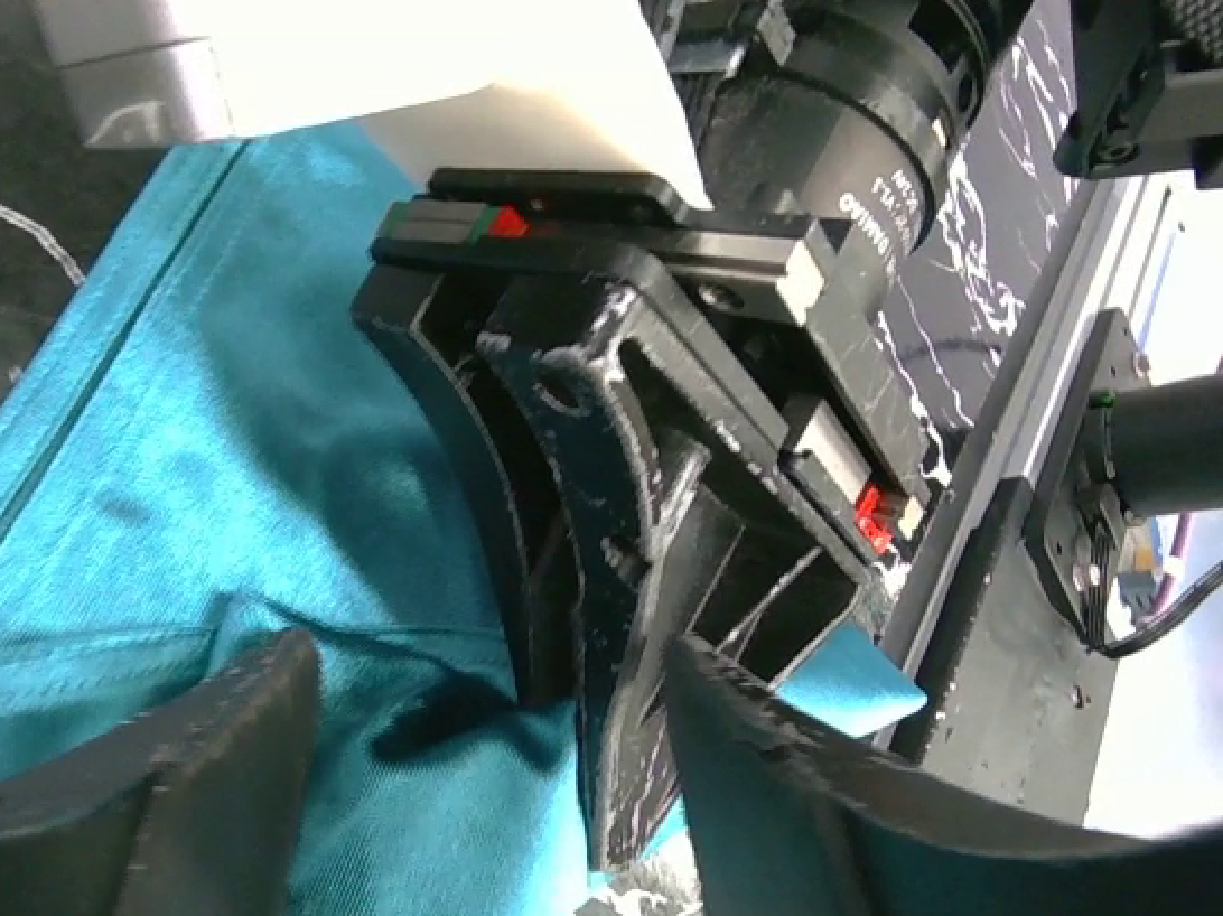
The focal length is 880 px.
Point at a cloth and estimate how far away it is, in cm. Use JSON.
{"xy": [204, 475], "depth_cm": 15.9}
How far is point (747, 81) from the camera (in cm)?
14.3
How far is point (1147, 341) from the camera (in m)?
0.53
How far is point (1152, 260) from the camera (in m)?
0.56
